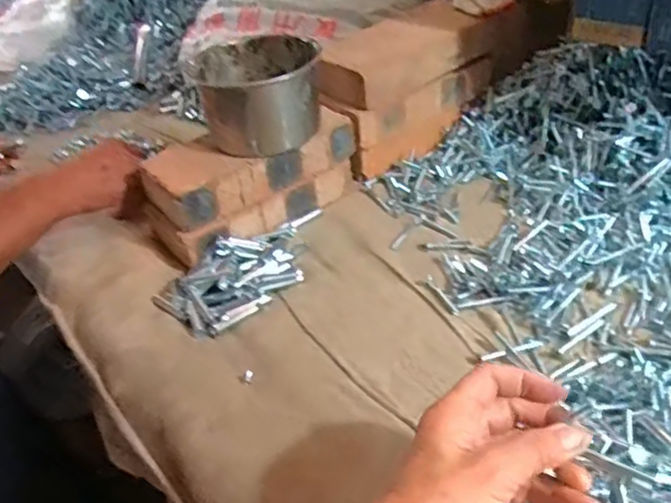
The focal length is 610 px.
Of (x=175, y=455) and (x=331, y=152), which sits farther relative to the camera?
(x=331, y=152)

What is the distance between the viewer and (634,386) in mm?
466

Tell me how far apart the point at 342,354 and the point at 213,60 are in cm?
39.5

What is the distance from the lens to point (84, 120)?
105.5 cm

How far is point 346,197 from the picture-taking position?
2.591 feet

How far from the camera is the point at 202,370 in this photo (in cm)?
56.6

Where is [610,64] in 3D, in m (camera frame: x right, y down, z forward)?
(0.333, -0.227, 0.744)

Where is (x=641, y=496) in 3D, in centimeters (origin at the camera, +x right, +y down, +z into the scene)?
(18.7, 15.0, 37.6)

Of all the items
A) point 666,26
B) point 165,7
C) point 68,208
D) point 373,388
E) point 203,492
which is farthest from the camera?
point 165,7

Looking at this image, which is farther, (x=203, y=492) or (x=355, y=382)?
(x=355, y=382)

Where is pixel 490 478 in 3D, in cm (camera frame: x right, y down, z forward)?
(8.1, 11.9, 32.2)

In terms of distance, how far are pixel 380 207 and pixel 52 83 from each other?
66.5 cm

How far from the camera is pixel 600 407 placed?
0.449 m

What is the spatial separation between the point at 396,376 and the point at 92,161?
0.445m

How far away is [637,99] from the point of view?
0.711 metres

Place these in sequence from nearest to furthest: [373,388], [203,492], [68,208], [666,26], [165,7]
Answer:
[203,492], [373,388], [666,26], [68,208], [165,7]

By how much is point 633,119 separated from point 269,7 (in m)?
0.633

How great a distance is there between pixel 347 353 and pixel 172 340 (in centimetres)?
17.6

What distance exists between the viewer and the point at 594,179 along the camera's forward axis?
2.316 feet

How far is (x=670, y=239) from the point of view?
612 mm

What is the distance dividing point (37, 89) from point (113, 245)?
44.1 cm

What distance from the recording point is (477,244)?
0.661 meters

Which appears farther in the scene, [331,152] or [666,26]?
[331,152]
